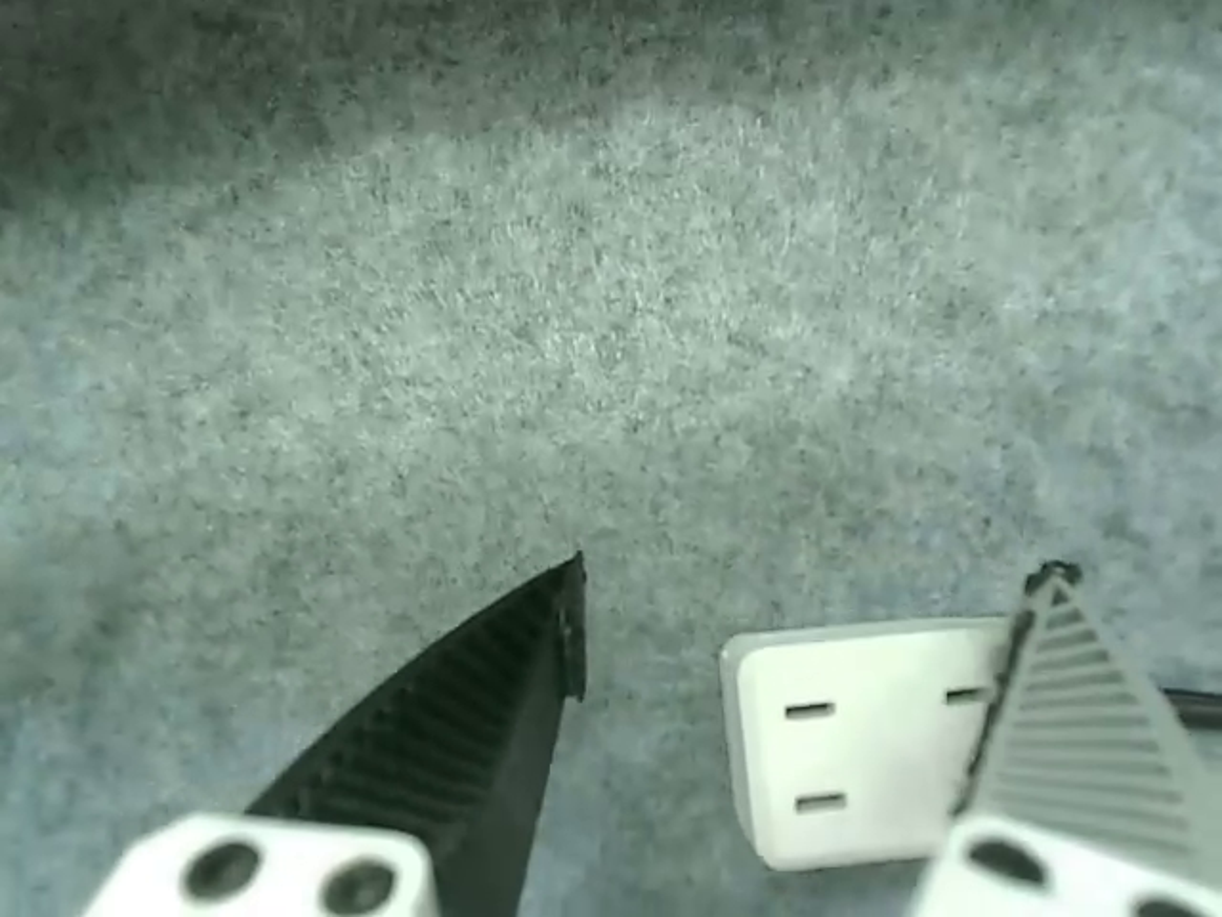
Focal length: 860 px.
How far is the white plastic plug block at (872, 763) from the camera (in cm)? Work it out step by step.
True span ~ 3.1 cm
Edges: (861, 624), (880, 861)
Span in pixels = sqrt((880 - 861)**2 + (861 - 624)**2) = 238 px
Depth = focal length * true span / span in pixels = 860 * 3.1 / 238 = 11.2 cm
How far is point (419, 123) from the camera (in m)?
0.149
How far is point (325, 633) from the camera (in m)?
0.145
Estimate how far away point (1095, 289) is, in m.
0.137
